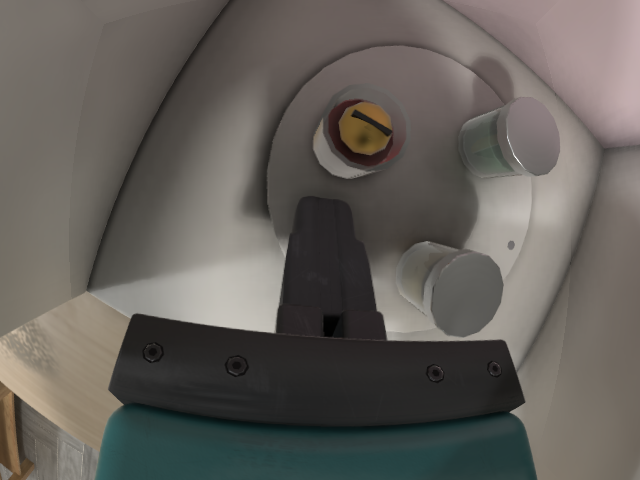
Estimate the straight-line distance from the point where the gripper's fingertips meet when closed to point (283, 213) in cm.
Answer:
2.8

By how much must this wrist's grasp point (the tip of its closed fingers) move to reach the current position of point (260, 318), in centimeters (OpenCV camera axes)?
(-3.1, 4.4, 3.4)

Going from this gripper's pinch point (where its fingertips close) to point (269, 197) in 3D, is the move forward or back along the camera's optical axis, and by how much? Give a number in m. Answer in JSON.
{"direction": "forward", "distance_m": 0.019}

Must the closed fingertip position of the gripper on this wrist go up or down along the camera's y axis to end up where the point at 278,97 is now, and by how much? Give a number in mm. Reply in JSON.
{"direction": "up", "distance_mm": 71}

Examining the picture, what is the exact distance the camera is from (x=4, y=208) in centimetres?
6.7

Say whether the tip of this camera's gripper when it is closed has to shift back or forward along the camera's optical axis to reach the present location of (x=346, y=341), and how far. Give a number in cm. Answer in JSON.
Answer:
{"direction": "back", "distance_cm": 6.4}

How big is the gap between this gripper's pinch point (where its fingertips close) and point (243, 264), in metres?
0.051

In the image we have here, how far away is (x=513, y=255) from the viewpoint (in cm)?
17.1

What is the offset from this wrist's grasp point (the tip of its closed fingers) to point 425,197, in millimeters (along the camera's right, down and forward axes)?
(56, -20, 28)

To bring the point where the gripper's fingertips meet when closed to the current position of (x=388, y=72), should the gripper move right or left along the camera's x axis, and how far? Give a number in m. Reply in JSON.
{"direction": "right", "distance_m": 0.037}

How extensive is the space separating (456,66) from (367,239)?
11.4 cm

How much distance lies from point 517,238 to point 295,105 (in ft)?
0.491

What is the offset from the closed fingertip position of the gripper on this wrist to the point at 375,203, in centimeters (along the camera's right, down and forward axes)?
(2.9, -1.6, 2.5)

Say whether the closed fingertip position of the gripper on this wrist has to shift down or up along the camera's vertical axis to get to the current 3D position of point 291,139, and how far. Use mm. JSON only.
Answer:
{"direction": "up", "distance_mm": 46}

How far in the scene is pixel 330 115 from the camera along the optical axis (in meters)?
0.128

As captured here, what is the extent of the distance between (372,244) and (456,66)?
115 mm

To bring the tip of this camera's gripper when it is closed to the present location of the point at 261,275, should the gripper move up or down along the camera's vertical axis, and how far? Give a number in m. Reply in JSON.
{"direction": "down", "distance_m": 0.021}

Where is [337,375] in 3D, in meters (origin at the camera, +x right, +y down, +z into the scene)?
(0.004, 0.028, 0.061)

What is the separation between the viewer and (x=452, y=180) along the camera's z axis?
160 millimetres

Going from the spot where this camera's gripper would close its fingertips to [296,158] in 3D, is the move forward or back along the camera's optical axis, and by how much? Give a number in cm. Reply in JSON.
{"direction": "forward", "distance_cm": 1.8}
